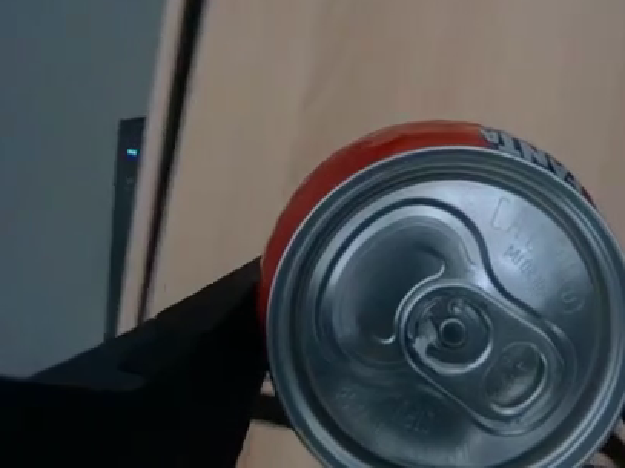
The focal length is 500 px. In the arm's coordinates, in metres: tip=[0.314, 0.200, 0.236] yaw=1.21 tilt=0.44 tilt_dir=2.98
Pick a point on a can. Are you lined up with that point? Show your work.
Can: at (449, 304)
Spot straight below the gripper: (435, 283)
Offset right in the image ≈ 0.003 m
Offset up in the image ≈ -0.001 m
Image right, in the arm's axes = (cos(yaw), sin(yaw)) = (cos(1.21), sin(1.21)) = (0.353, 0.936)
Image up, in the arm's axes = (-sin(yaw), cos(yaw)) = (-0.936, 0.353)
Move = offset right * image right + offset up * image up = 0.003 * (0.353, 0.936) + (-0.001) * (-0.936, 0.353) = (0.002, 0.002) m
New position = tip + move = (0.314, 0.200) + (0.002, 0.002) = (0.316, 0.202) m
Length of the move = sqrt(0.002^2 + 0.002^2) = 0.003 m
Lined up (within 0.02 m)? 0.003 < 0.02, so yes
